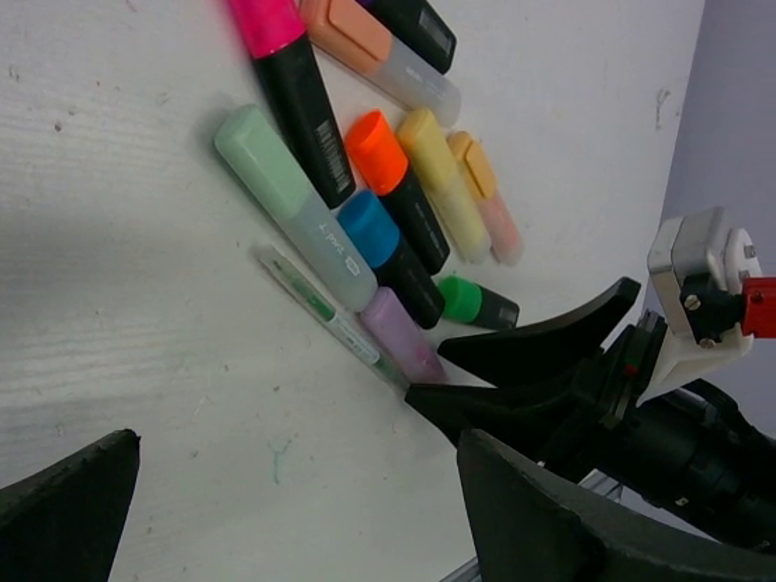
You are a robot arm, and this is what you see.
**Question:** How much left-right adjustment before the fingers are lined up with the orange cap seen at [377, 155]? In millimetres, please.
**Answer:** Right 30 millimetres.

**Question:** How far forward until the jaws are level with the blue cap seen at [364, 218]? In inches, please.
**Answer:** 5.5 inches.

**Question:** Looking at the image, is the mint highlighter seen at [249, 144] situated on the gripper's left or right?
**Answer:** Left.

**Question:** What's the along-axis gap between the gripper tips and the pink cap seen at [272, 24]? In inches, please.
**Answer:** 5.7 inches.

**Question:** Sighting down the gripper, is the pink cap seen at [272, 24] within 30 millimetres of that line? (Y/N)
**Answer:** N.

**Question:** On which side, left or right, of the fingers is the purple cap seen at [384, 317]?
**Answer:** Right.

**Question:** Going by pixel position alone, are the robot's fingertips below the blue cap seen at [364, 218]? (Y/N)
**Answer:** Y.

